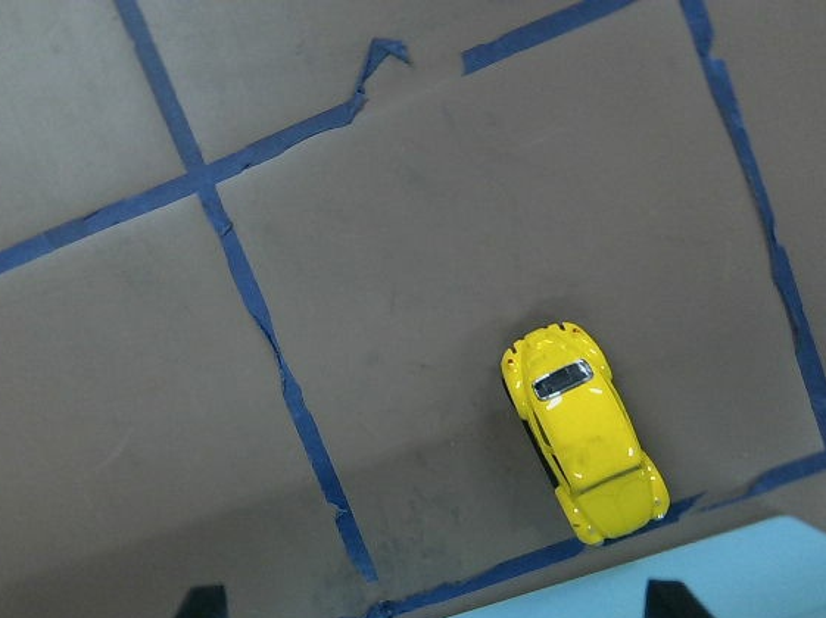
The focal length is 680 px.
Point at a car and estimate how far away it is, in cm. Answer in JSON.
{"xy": [605, 478], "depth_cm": 30.3}
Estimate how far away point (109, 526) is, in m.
0.360
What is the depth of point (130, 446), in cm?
35.3
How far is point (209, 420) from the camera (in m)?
0.348
